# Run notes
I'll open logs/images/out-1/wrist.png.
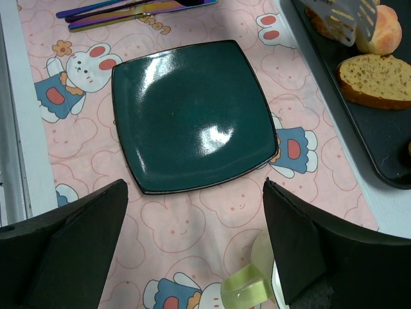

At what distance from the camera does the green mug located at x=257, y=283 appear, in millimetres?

191

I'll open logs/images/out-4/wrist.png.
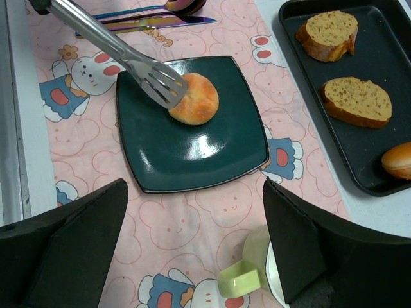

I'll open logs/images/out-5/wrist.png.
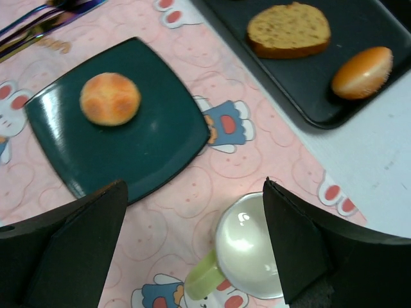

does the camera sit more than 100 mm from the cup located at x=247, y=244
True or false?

True

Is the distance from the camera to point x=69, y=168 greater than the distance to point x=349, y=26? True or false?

False

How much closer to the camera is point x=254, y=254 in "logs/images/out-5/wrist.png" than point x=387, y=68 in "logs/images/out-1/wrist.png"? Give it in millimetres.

120

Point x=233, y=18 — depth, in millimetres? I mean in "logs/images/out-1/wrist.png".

366

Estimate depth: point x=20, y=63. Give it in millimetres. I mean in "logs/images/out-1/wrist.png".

336

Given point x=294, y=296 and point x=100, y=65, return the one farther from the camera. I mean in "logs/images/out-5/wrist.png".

point x=100, y=65

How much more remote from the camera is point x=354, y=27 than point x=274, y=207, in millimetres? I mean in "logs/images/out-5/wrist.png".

229

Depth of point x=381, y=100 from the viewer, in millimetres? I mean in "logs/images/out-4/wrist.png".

376

